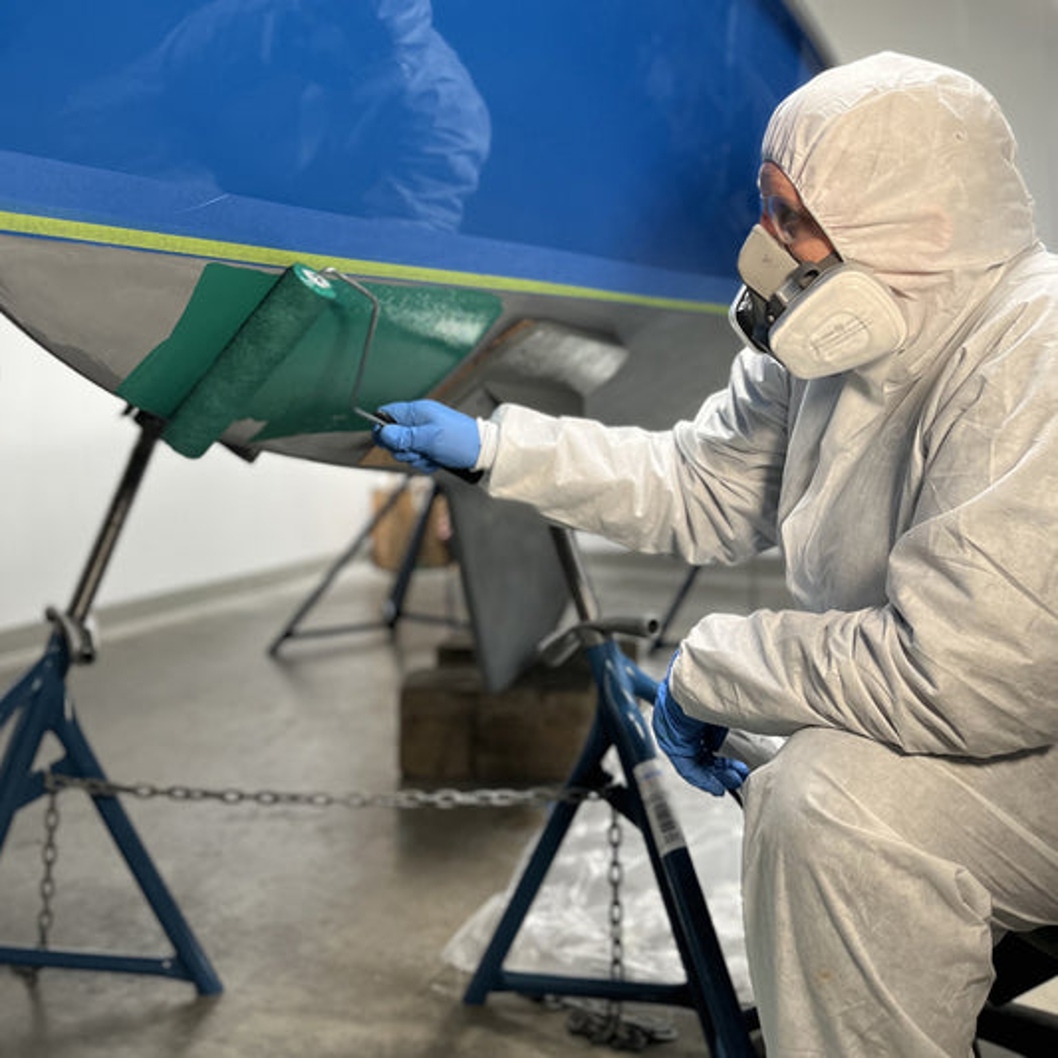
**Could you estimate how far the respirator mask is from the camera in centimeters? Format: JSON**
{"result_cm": 193}

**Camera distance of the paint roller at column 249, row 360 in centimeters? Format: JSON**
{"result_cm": 206}

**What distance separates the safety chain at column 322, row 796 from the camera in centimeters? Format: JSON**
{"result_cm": 246}

